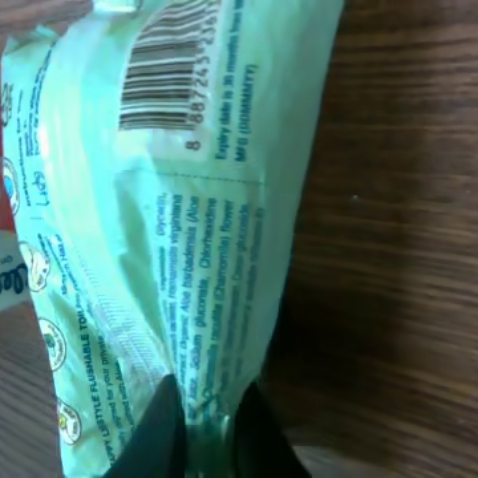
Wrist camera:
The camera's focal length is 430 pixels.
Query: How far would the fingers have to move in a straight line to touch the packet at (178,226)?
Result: 1.8in
